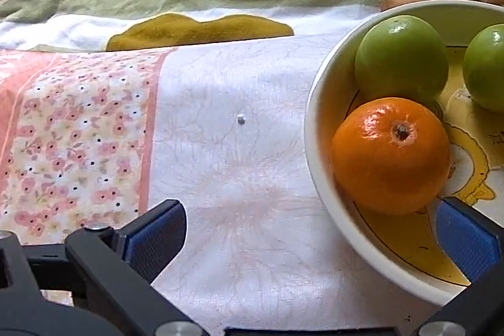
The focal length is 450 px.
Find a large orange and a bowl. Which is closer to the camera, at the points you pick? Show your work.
Large orange: at (392, 146), depth ≈ 19.9 cm
Bowl: at (501, 170), depth ≈ 23.9 cm
Comparison: 19.9 < 23.9
Closer to the camera: large orange
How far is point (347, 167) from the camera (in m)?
0.20
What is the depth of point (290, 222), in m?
0.23
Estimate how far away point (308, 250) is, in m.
0.22
